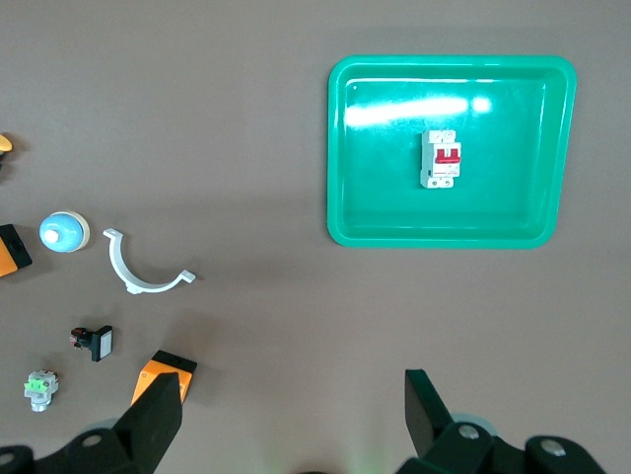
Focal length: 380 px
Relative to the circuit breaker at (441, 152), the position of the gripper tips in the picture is lower.
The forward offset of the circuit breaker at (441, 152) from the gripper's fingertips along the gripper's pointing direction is 14 inches.
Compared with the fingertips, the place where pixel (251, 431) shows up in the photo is lower.
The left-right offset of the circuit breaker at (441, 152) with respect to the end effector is 7 inches right.
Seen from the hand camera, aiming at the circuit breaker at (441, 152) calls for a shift up.
